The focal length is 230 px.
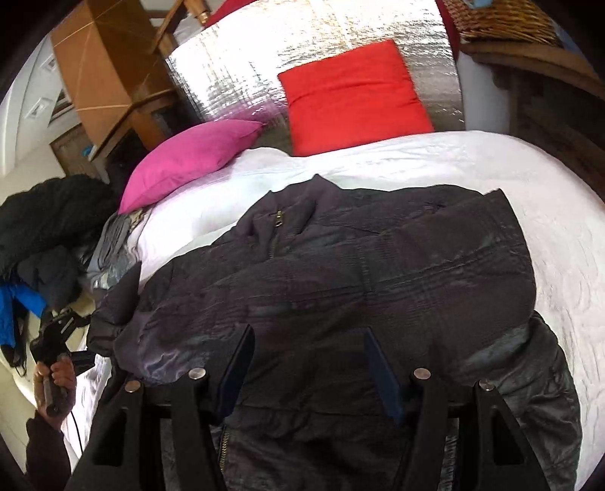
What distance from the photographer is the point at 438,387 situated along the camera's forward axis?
0.209ft

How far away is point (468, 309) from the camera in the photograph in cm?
12.8

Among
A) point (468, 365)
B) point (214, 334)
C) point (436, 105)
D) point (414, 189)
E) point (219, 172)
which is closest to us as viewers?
point (468, 365)

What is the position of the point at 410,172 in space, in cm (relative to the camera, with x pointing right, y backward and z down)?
(16.3, -31.8, -14.5)

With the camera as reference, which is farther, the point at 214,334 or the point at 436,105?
the point at 436,105

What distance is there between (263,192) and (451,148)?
39.2 cm

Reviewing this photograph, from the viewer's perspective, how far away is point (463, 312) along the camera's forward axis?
129mm

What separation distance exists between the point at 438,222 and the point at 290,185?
0.886 ft

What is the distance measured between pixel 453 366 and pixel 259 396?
5.09 inches

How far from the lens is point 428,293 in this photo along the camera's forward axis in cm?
15.3

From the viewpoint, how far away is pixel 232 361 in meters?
0.085

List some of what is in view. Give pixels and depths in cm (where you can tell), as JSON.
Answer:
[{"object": "large dark padded jacket", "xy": [340, 272], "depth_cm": 20.2}, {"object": "silver foil headboard", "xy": [303, 42]}, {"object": "magenta pillow", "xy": [189, 159], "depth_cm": 40.4}, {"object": "red pillow", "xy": [352, 98], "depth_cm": 50.3}, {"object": "white textured bedspread", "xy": [548, 246]}]

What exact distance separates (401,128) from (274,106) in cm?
47.8

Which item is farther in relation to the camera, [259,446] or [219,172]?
[219,172]

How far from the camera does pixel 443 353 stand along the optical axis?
4.70 inches

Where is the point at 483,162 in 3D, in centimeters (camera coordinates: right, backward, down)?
(30.6, -28.6, -17.8)

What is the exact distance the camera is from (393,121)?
0.477 metres

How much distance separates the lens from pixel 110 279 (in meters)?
0.481
